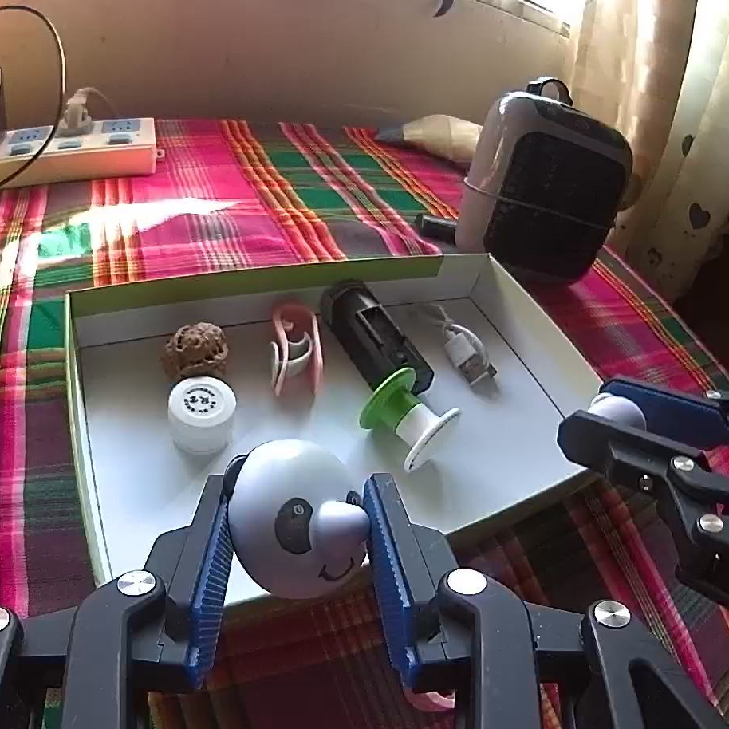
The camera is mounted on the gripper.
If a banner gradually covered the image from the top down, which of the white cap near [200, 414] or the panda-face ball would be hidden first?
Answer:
the white cap
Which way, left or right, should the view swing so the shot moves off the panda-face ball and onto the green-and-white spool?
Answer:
right
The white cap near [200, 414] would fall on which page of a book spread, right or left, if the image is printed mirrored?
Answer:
right
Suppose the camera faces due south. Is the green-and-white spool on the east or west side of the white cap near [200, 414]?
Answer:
west
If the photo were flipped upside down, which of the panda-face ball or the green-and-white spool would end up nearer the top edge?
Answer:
the panda-face ball
